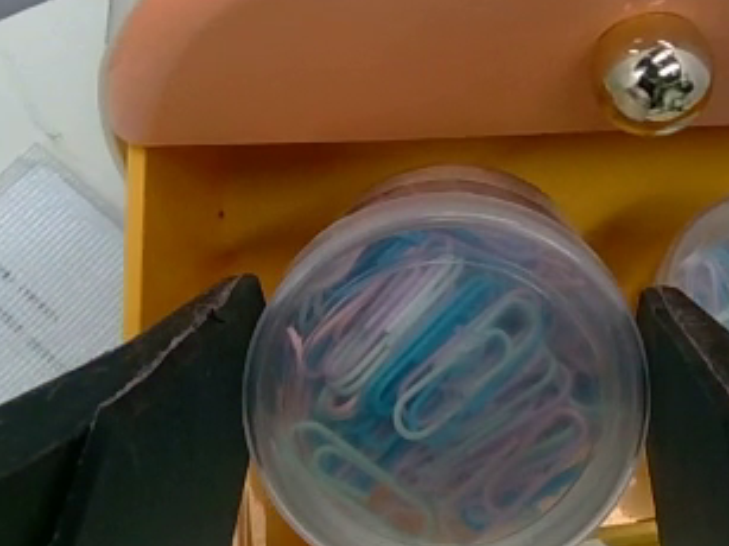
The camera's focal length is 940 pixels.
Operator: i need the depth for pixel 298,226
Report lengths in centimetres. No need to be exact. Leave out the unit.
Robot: 28
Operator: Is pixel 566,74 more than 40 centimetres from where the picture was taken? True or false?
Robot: False.
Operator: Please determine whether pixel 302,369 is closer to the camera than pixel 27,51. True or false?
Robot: True.
